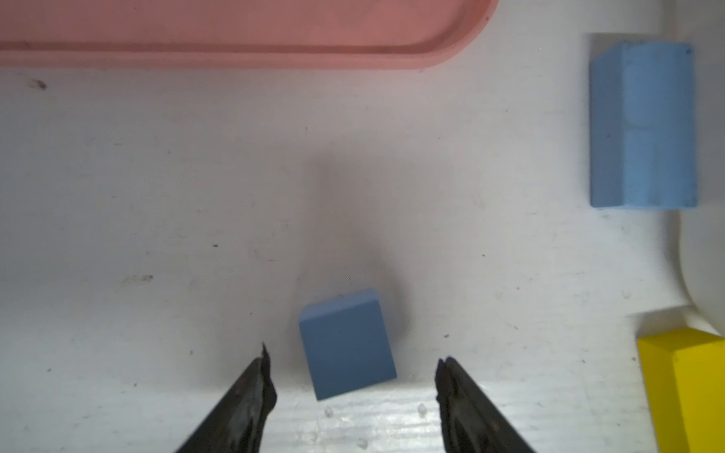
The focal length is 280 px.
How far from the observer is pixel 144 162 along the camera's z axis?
109 millimetres

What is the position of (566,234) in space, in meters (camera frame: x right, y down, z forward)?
(0.084, 0.003, 0.118)

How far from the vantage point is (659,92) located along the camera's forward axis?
0.353 ft

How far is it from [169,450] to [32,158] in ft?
0.405

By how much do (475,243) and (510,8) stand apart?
0.094m

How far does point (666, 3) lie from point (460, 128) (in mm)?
104

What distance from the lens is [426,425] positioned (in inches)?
4.67

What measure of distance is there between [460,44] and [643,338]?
13.4 centimetres

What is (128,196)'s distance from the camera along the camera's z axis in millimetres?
108

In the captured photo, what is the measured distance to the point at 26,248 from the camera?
106 millimetres

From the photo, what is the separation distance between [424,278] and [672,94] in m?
0.114

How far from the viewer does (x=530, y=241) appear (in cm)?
11.7

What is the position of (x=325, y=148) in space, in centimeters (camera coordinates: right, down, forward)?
(-1.5, -3.0, 11.3)

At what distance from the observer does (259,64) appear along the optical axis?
0.107 metres

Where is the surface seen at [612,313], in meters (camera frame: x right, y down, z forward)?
(0.103, 0.033, 0.120)

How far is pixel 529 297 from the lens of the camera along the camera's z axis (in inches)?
4.65

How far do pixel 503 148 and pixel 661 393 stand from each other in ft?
0.357

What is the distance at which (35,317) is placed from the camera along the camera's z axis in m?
0.107
